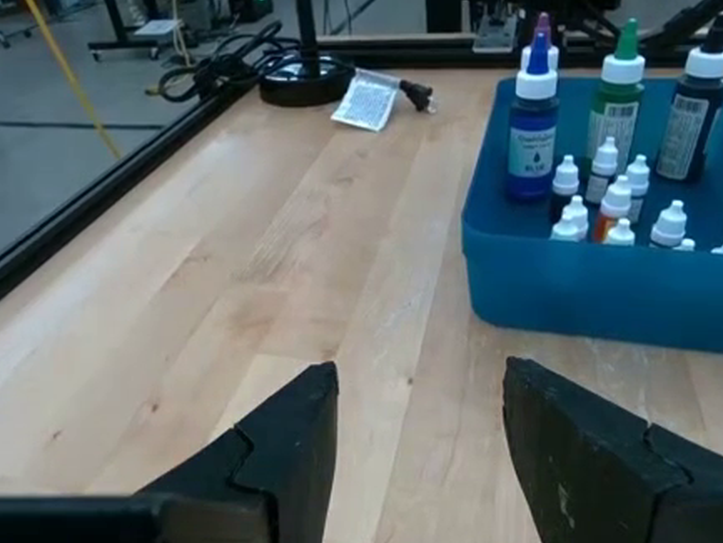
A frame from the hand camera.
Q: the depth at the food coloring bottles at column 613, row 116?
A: I'd estimate 39.9 cm.
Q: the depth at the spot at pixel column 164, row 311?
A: I'd estimate 37.0 cm.
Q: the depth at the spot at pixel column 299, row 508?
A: I'd estimate 7.1 cm.
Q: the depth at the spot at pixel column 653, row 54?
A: I'd estimate 64.6 cm.
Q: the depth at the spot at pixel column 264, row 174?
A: I'd estimate 52.3 cm.
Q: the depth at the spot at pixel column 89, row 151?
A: I'd estimate 238.5 cm.
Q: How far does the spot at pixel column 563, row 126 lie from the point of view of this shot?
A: That's 48.9 cm.
